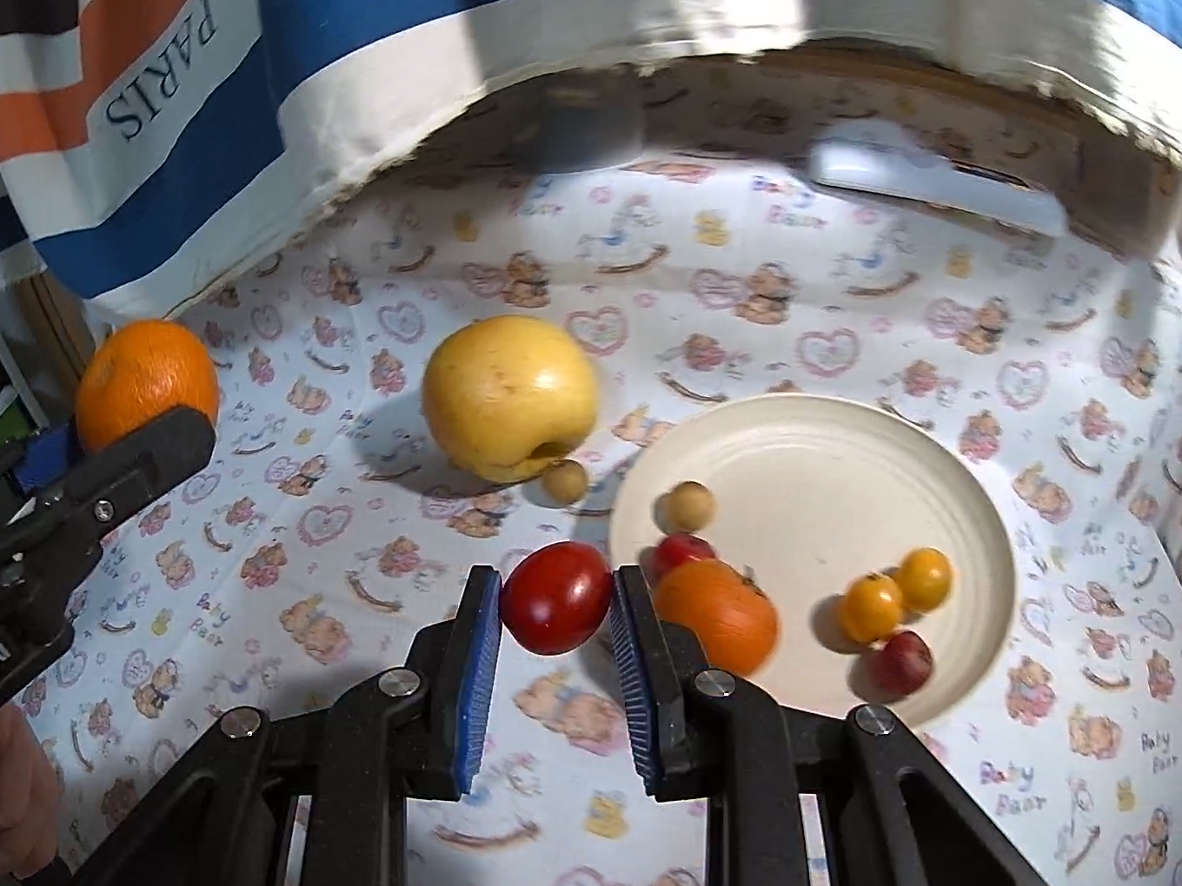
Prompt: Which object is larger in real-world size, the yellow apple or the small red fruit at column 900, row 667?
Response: the yellow apple

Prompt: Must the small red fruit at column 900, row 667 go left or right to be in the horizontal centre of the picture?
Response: left

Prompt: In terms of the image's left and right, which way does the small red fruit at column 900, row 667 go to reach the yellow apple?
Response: left

